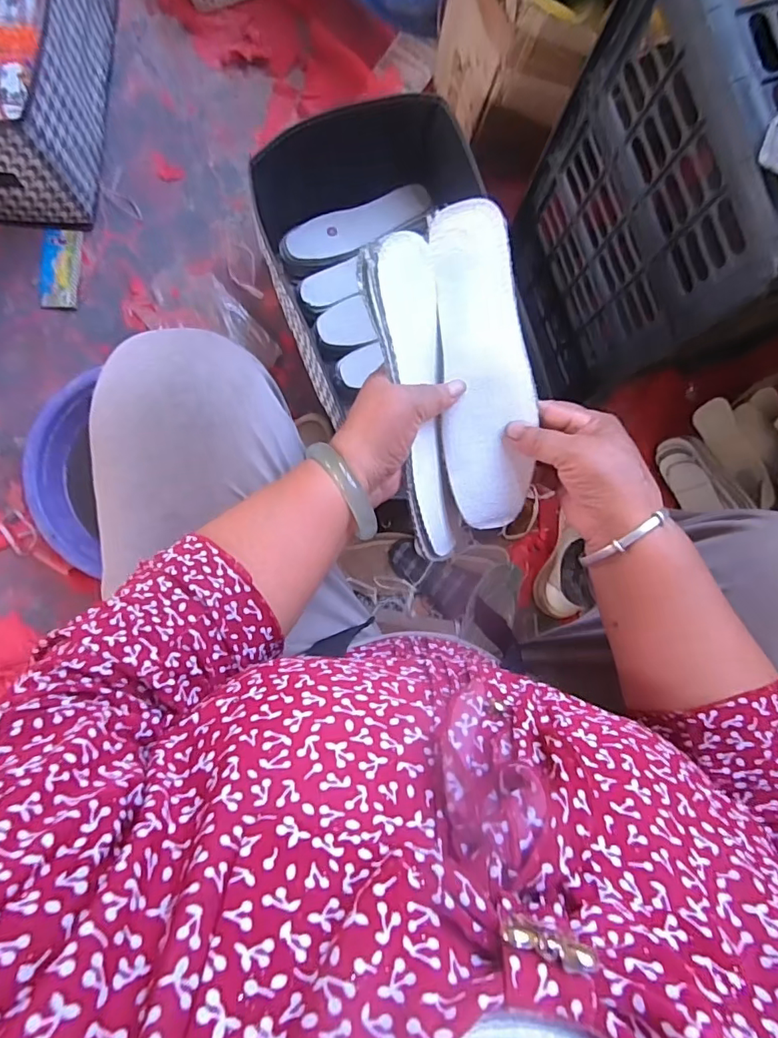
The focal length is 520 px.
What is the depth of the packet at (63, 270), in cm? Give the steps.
Edge pixels: (63, 230), (56, 310)
Physical size ≈ 12.3 cm
Size in pixels = √((63 − 56)² + (310 − 230)²) = 80 px
Depth = focal length × physical size ÷ size in pixels = 520 × 12.3 ÷ 80 = 80.0 cm
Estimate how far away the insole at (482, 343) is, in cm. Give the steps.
Edge pixels: (474, 198), (496, 528)
Physical size ≈ 24.1 cm
Size in pixels = √((496 − 474)² + (528 − 198)²) = 331 px
Depth = focal length × physical size ÷ size in pixels = 520 × 24.1 ÷ 331 = 37.9 cm
